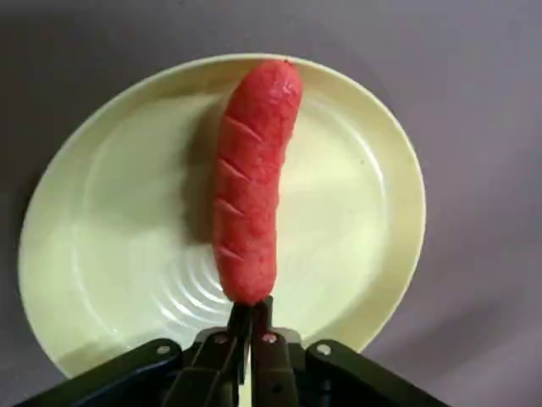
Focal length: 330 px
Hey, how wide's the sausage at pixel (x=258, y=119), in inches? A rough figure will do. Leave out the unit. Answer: 1
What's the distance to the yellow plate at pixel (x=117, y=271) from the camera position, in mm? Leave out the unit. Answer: 146
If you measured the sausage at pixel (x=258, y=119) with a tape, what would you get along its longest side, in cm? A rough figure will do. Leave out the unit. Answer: 9
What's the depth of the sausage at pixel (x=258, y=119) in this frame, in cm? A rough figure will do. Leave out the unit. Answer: 12
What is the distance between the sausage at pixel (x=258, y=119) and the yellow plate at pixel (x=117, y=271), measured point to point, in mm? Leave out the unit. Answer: 93
